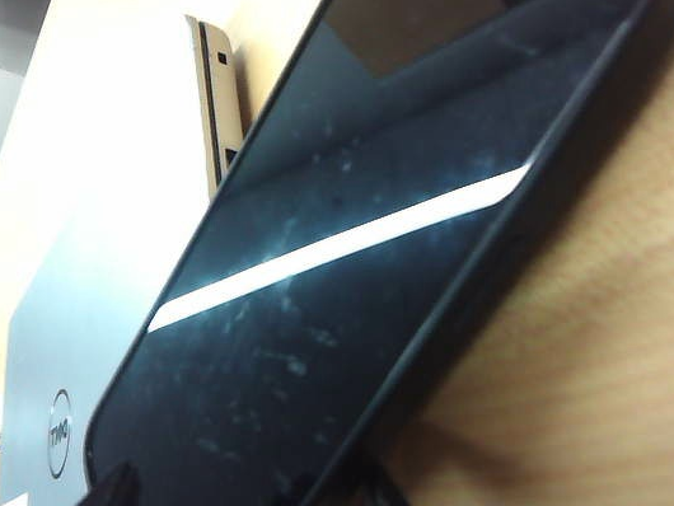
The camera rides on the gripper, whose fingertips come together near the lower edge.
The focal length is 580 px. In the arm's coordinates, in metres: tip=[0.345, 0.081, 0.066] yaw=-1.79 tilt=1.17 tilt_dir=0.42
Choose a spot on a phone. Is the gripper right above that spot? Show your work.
Phone: at (452, 90)
Spot straight below the gripper: (312, 482)
Error right in the picture ~ 0.031 m
Error up in the picture ~ 0.065 m
Picture right, in the arm's axes = (cos(yaw), sin(yaw)) = (cos(-1.79), sin(-1.79)) = (-0.217, -0.976)
Picture up, in the arm's axes = (-sin(yaw), cos(yaw)) = (0.976, -0.217)
Move = error right * picture right + error up * picture up = 0.031 * (-0.217, -0.976) + 0.065 * (0.976, -0.217) = (0.057, -0.044) m
New position = tip + move = (0.345, 0.081) + (0.057, -0.044) = (0.402, 0.037) m
Distance to move = sqrt(0.057**2 + (-0.044)**2) = 0.072 m
Lined up (within 0.02 m)? 0.072 >= 0.02, so no
